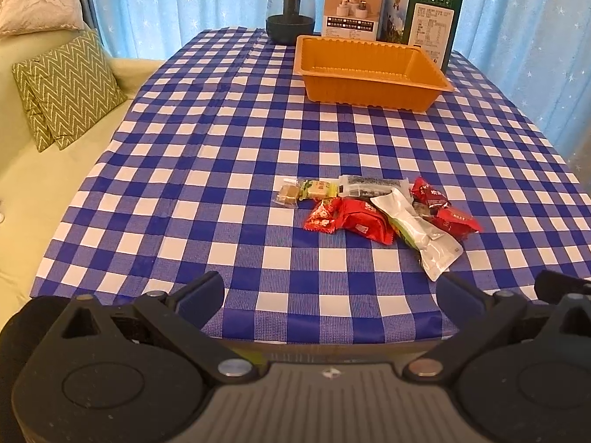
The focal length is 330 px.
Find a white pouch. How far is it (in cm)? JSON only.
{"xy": [420, 231], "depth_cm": 33.4}
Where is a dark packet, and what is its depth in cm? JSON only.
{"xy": [370, 185], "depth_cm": 38.1}
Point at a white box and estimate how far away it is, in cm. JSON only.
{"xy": [353, 7], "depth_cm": 66.9}
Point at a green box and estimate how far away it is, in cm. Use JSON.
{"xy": [427, 18], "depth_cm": 61.2}
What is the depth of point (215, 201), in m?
0.369
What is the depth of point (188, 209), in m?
0.355
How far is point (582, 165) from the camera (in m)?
1.100
